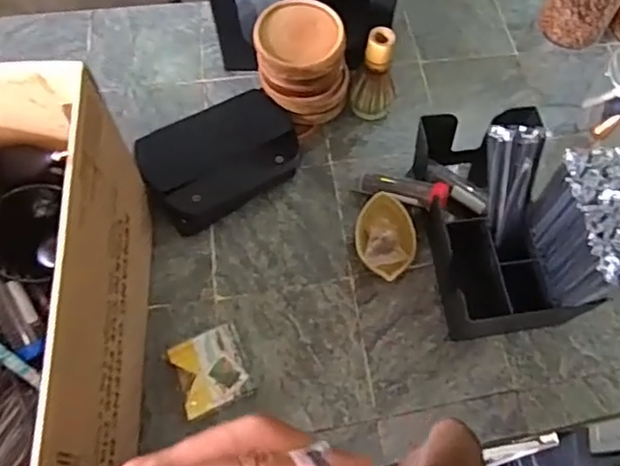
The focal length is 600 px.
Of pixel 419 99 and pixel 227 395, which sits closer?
pixel 227 395

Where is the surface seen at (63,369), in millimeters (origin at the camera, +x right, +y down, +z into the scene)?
(-157, 83, 435)

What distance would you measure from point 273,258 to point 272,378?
0.13 meters

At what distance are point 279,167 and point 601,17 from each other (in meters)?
0.52

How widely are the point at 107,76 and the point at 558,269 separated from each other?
2.051 feet

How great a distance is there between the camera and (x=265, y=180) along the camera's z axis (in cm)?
72.2

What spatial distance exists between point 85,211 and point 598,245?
411 mm

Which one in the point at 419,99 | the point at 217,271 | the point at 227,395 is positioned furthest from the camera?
the point at 419,99

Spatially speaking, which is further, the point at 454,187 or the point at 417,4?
the point at 417,4

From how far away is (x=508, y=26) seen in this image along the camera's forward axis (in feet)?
2.85

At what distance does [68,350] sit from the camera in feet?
1.46

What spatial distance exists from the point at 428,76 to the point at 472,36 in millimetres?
100

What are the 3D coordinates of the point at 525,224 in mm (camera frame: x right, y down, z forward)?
(228, -10, 623)

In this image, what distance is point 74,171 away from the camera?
47.8 centimetres

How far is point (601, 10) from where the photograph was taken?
80.2 cm

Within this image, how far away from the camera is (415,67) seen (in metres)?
0.83

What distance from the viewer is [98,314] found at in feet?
1.68

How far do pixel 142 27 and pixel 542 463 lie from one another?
0.91 meters

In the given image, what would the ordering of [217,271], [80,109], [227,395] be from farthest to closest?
[217,271]
[227,395]
[80,109]

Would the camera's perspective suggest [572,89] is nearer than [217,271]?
No

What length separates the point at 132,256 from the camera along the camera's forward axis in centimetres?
61.9

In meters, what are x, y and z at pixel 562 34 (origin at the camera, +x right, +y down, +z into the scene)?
(0.375, -0.294, 0.824)

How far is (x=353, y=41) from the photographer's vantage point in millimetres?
733
